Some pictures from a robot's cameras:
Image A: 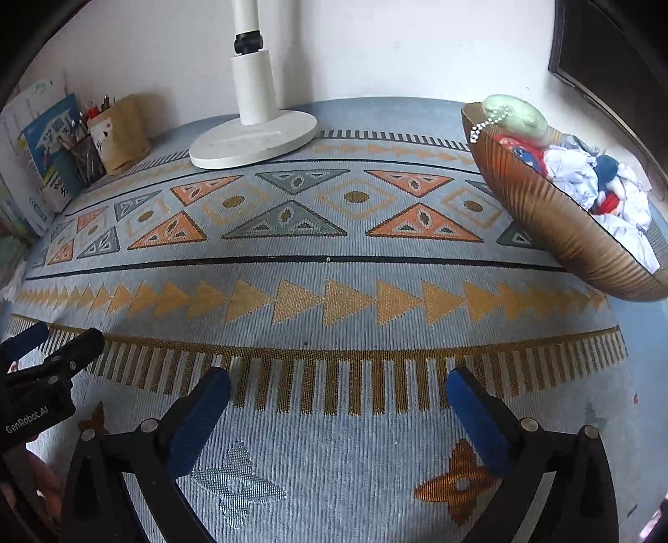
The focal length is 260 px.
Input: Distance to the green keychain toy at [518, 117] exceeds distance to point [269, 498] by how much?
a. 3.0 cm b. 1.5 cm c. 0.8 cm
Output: a
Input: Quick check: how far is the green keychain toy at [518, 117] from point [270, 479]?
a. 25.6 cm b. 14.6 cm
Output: a
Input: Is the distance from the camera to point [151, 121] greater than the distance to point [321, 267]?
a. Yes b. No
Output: a
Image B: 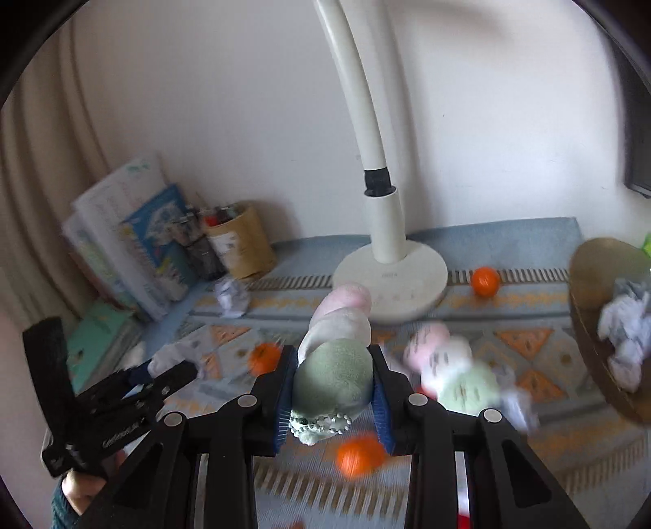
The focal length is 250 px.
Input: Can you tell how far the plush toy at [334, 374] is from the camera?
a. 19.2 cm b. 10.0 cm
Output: b
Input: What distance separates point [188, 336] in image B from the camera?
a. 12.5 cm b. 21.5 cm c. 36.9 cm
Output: c
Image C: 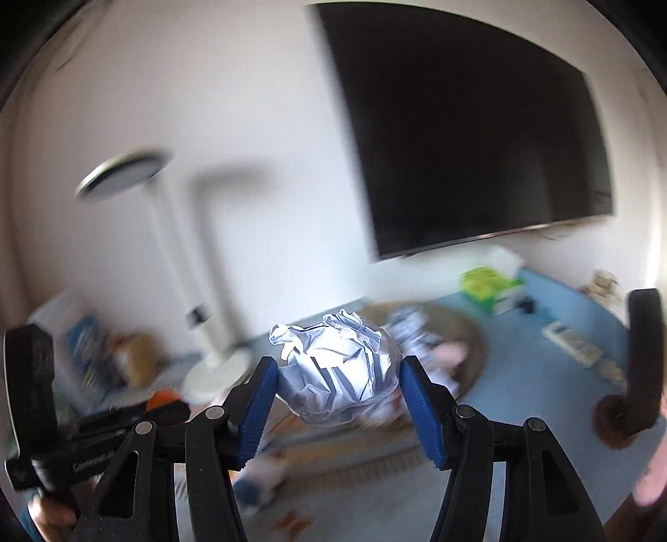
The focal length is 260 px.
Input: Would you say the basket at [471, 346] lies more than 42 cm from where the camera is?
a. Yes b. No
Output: b
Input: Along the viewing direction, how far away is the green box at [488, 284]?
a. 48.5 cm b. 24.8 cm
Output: a
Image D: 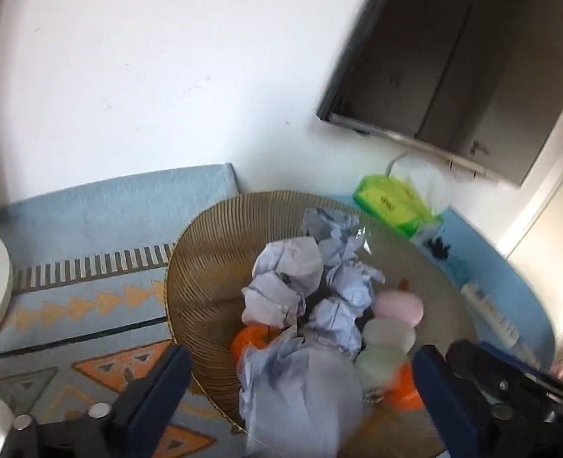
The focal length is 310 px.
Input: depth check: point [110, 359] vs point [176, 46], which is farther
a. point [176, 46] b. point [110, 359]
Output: a
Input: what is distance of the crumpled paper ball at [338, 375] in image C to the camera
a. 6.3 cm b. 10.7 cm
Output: b
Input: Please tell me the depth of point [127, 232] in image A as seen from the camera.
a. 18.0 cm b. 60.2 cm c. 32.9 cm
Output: a
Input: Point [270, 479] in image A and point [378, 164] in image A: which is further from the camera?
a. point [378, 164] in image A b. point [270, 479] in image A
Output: a
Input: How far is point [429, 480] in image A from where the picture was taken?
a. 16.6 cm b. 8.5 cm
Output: b
